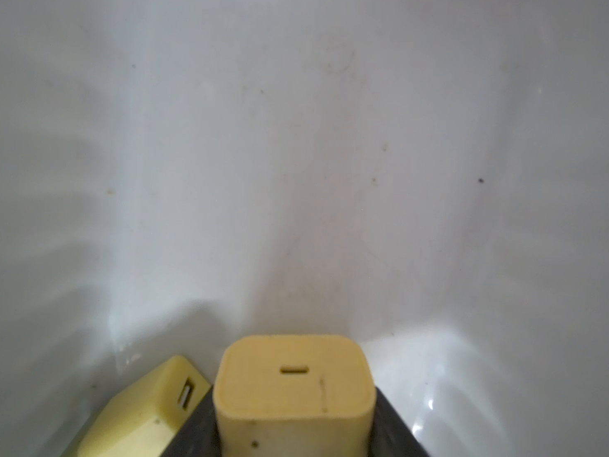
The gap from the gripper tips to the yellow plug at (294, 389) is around 1.0 inches.
